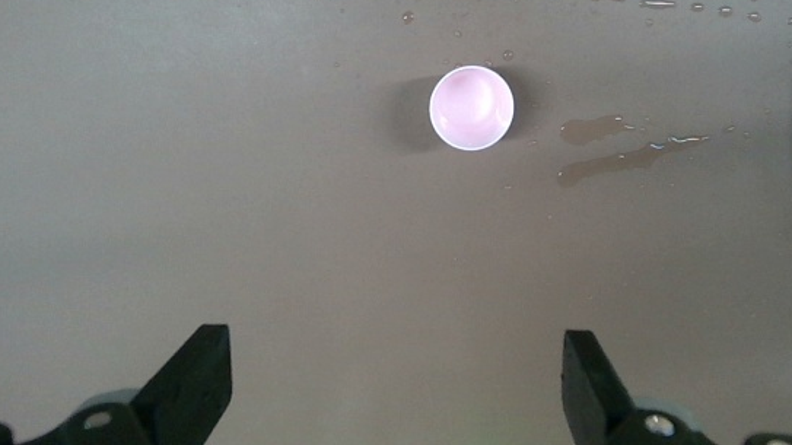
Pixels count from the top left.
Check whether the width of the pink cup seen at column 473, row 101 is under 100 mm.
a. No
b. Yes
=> b
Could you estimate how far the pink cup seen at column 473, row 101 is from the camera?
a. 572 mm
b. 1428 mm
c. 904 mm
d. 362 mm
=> a
